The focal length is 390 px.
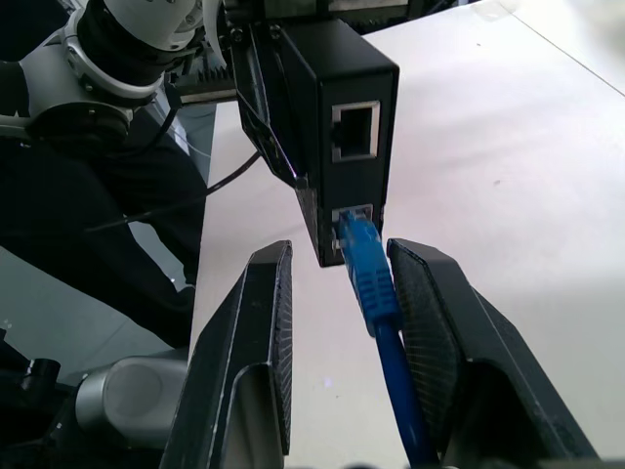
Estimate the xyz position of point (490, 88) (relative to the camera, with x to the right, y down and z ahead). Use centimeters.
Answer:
(19.2, -15.2, 40.0)

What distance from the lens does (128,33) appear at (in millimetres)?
211

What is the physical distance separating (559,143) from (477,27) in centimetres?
25.4

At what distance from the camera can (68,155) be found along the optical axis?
0.894 feet

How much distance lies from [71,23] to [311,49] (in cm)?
20.5

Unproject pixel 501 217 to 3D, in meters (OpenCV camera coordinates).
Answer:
(0.145, -0.013, 0.286)

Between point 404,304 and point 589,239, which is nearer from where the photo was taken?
point 404,304

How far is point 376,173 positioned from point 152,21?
0.17m

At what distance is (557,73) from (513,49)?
0.240ft

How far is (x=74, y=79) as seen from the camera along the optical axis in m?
0.23

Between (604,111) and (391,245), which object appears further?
(604,111)

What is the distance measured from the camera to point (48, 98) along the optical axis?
234mm

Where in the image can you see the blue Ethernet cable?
(376, 293)

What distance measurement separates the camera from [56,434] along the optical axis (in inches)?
13.31

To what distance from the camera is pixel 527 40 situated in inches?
17.25

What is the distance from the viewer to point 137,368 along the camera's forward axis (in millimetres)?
369

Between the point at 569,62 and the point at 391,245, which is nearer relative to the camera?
the point at 391,245

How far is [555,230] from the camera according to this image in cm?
26.6
